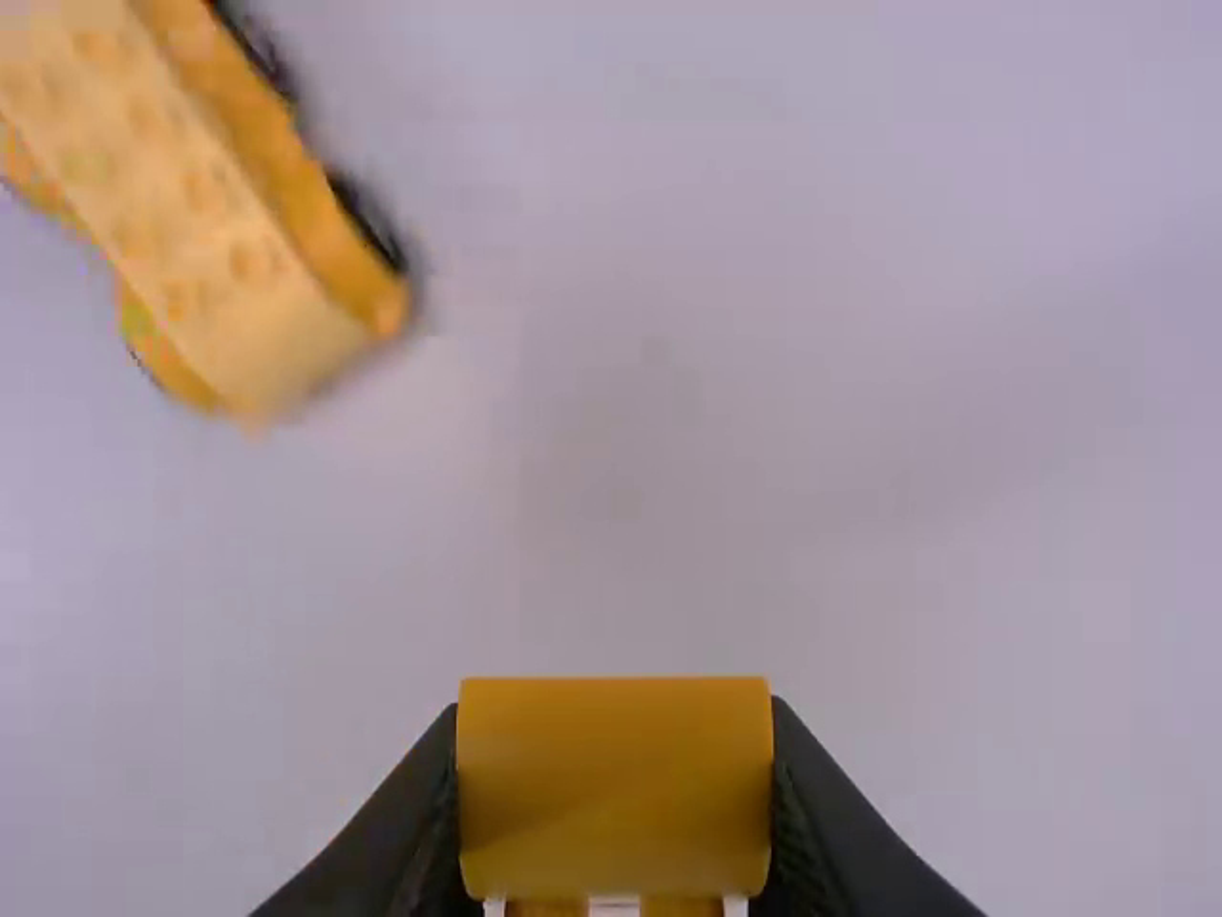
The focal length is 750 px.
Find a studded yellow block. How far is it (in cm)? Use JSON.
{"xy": [142, 128], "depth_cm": 14.4}
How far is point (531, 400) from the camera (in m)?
0.198
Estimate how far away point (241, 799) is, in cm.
21.5
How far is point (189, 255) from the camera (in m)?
0.149
